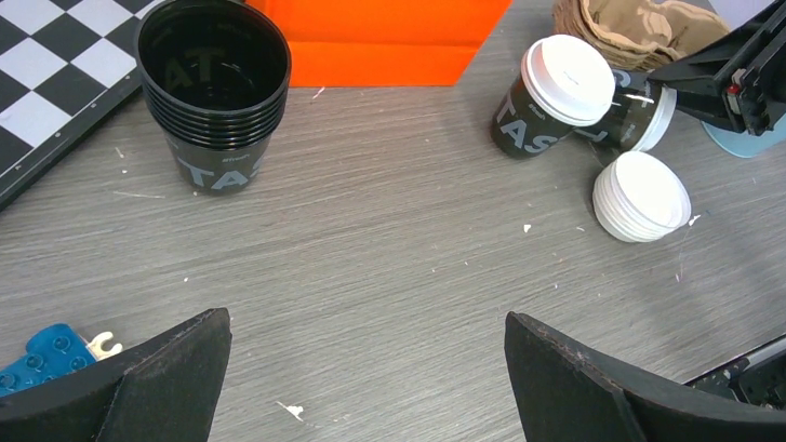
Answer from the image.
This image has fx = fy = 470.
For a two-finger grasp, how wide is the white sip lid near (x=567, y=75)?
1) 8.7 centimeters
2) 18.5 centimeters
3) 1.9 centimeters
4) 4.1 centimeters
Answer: 1
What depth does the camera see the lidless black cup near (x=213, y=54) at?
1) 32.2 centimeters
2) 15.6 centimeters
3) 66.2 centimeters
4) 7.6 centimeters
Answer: 1
